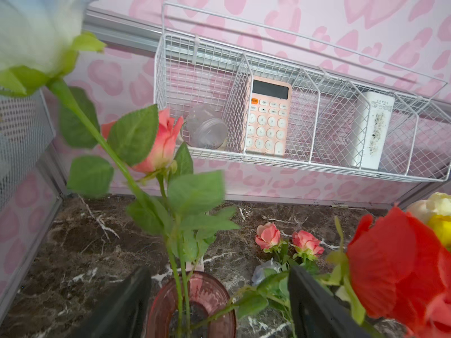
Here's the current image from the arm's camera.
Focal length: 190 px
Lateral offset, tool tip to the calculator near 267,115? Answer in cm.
8.3 centimetres right

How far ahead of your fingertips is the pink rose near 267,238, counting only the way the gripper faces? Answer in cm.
approximately 30.3 centimetres

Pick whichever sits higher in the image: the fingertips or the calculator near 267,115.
the calculator near 267,115

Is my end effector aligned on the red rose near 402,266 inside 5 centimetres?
no

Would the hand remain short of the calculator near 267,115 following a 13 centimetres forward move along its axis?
yes

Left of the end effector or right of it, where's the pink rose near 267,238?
right

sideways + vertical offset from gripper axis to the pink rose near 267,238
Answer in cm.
12.7 centimetres right, 29.1 centimetres down

